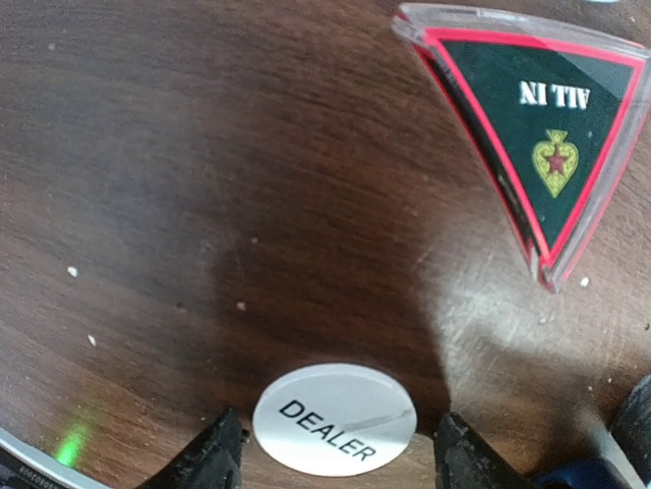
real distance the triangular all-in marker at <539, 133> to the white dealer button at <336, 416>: 8.7 centimetres
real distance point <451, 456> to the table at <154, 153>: 10.5 centimetres
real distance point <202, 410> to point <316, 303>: 5.3 centimetres
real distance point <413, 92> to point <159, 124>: 5.4 centimetres
